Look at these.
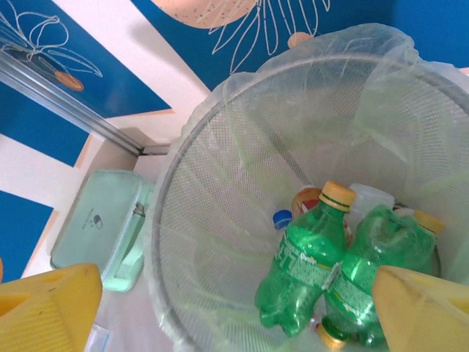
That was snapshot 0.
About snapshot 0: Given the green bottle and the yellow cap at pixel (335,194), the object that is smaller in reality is the yellow cap.
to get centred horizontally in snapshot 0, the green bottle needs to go left.
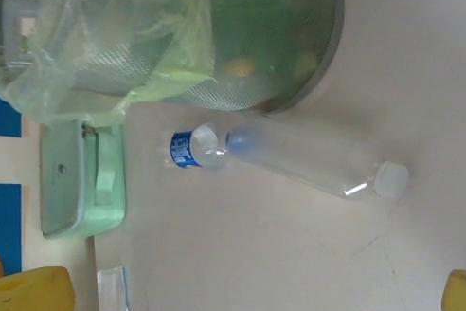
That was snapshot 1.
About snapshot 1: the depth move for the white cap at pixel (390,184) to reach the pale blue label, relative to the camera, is farther
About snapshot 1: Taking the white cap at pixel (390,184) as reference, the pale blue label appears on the left side in the photo.
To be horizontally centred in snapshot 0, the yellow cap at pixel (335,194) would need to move left.
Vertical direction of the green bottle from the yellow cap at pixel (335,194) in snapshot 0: down
